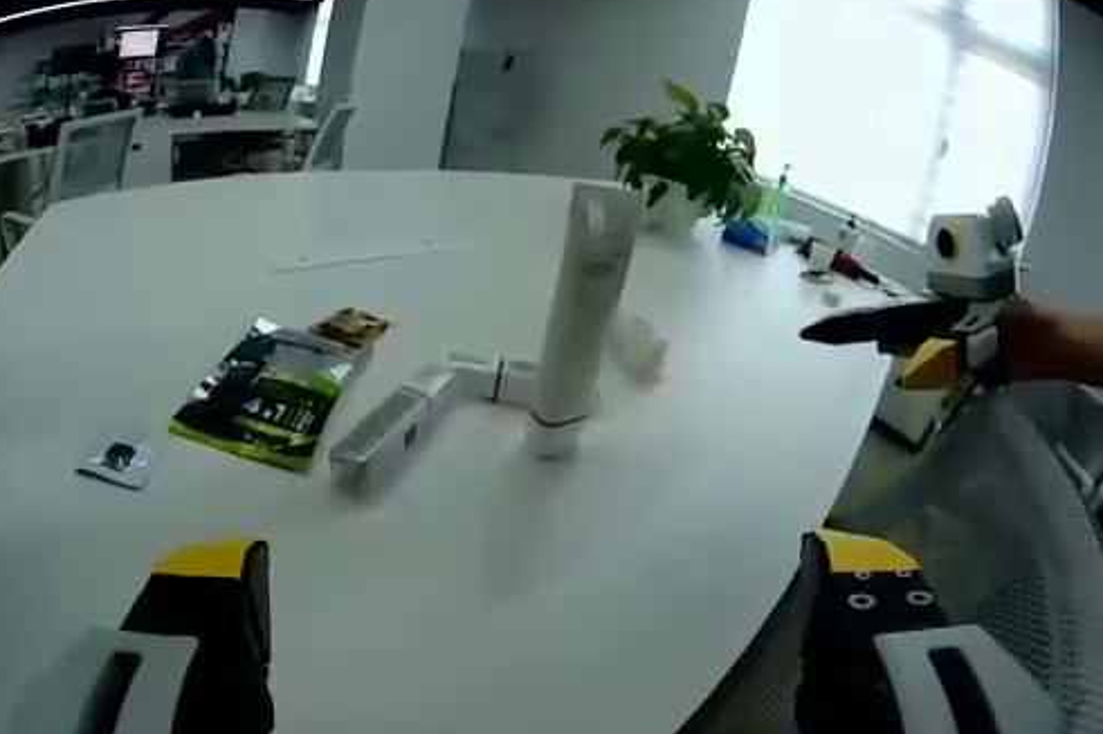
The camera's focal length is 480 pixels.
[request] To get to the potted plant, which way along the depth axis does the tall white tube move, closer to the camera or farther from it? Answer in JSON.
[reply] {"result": "farther"}
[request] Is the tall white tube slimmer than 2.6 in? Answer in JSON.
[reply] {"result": true}
